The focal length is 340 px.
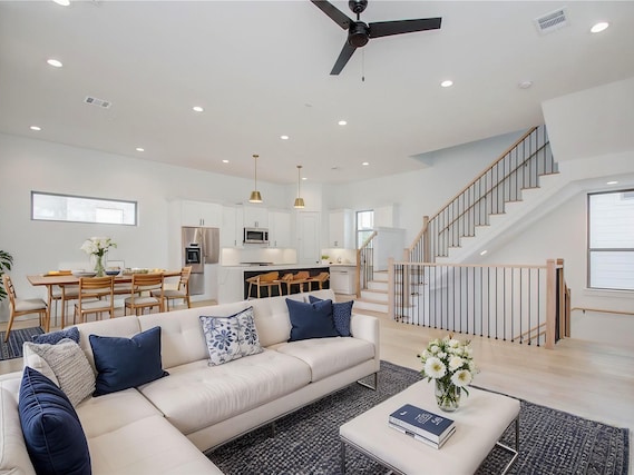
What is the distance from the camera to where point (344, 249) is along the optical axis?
30.9 feet

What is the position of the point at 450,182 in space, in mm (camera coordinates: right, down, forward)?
(3071, -1250, 7609)

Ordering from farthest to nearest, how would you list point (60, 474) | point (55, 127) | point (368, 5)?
point (55, 127) → point (368, 5) → point (60, 474)

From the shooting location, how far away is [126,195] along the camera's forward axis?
7032 millimetres

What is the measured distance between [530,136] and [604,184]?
1464 millimetres

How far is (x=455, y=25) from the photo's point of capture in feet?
9.18

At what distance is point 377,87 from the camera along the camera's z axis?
3909 mm

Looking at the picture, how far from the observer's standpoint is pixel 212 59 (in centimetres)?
340

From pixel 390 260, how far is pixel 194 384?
175 inches

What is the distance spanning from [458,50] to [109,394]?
391cm

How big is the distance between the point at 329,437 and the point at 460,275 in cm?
543

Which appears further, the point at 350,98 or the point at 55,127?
the point at 55,127

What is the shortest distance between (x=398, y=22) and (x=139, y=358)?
2.93 meters

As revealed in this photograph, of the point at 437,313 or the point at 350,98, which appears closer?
the point at 350,98

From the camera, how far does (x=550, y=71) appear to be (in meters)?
3.45

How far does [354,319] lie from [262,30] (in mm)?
2780

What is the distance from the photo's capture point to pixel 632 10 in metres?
2.54

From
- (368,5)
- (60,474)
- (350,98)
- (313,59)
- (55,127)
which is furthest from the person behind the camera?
(55,127)

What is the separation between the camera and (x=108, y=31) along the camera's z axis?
3.00 meters

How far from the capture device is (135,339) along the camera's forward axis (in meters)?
2.32

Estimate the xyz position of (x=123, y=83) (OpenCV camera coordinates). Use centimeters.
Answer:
(-218, -174, 392)

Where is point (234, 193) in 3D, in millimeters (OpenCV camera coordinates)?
(-2111, -1151, 8826)

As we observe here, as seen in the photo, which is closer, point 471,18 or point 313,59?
point 471,18
